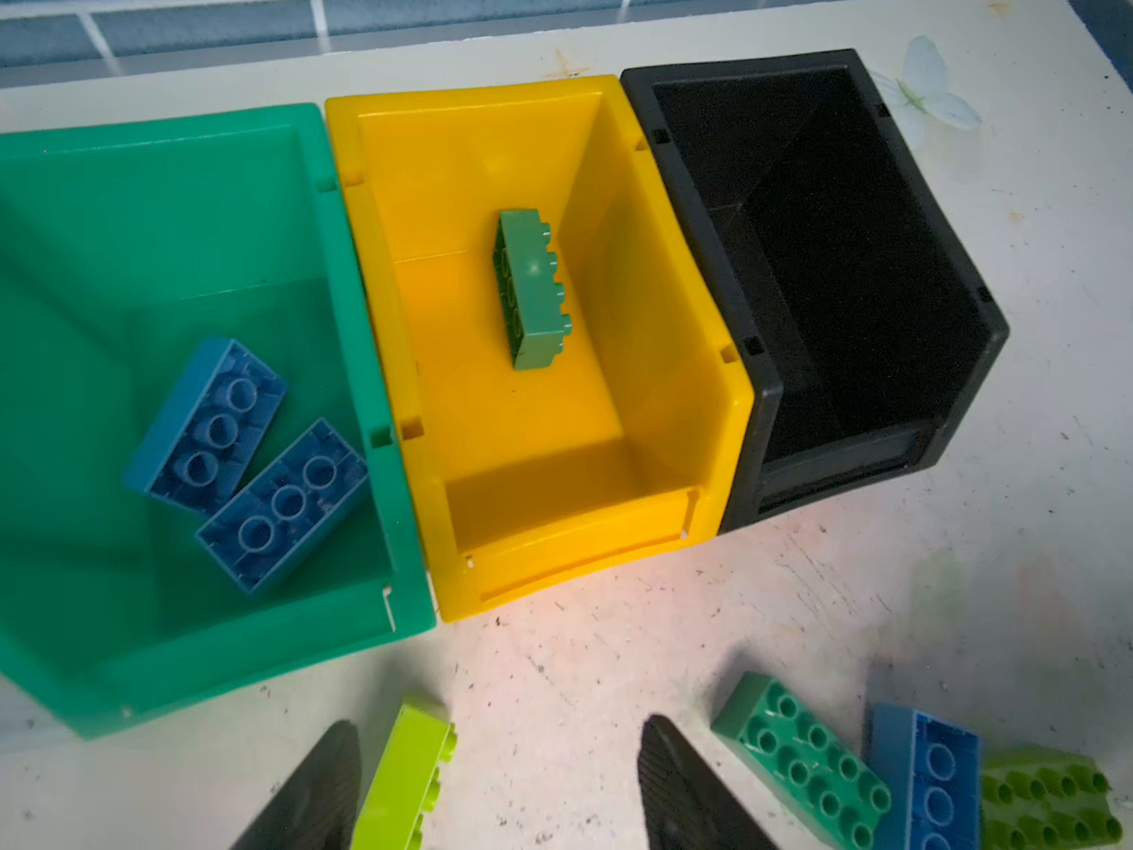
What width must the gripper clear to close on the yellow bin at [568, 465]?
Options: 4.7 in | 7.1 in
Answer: 4.7 in
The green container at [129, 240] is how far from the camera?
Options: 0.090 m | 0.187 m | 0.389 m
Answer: 0.187 m
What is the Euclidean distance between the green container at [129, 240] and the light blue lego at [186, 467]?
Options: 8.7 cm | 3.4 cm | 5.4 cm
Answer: 8.7 cm
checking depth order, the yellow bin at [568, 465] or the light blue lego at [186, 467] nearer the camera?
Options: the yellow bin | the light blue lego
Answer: the light blue lego
